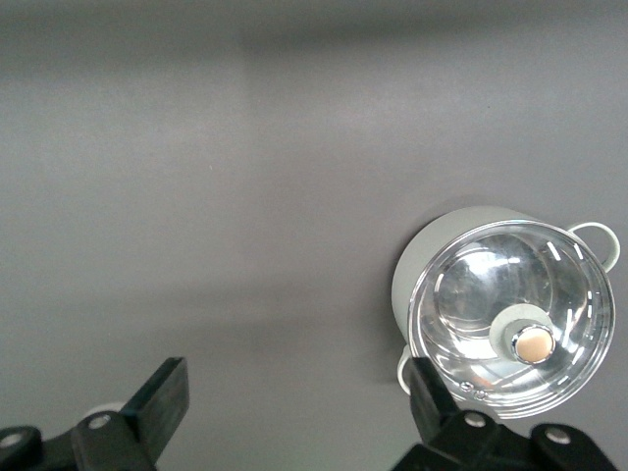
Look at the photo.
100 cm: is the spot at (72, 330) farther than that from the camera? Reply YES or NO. NO
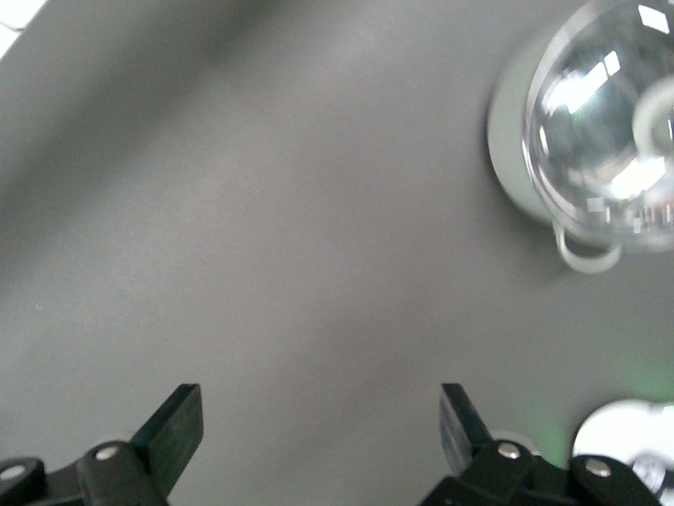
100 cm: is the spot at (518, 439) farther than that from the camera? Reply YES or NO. NO
